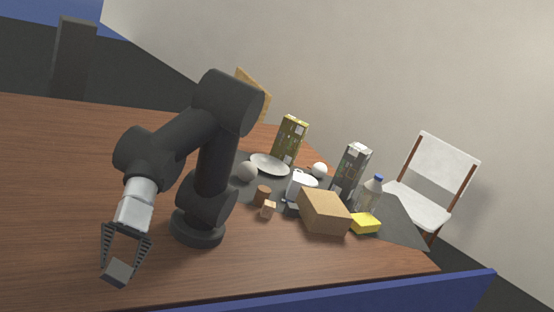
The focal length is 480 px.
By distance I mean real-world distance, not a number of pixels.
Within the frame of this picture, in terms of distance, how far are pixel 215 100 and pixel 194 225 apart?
351 mm

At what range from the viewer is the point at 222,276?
3.643 ft

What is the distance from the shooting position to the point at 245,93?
96.6 cm

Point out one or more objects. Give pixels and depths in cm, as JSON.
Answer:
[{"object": "ball", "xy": [319, 169], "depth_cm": 174.7}, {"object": "box", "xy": [323, 211], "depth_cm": 141.0}, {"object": "plate", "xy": [269, 164], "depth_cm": 172.6}, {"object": "block", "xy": [267, 209], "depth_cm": 138.8}]

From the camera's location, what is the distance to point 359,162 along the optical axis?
1615 millimetres

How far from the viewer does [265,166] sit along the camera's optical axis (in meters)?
1.699

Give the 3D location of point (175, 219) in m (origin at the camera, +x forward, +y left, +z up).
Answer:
(1.180, 0.248, -0.155)

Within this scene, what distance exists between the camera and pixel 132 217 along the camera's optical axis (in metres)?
0.929

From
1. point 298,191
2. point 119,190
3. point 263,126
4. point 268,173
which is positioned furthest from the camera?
point 263,126

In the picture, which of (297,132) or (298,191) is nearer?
(298,191)

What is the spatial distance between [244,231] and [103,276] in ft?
1.630

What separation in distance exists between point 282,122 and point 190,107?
2.460 ft

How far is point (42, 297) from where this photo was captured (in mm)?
884

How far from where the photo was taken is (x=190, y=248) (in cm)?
115.7

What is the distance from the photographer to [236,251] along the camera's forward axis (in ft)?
3.971

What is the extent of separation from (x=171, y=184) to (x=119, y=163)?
12.1cm

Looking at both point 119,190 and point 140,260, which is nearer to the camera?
point 140,260

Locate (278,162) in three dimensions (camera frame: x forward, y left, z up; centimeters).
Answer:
(174.7, -0.6, -2.5)
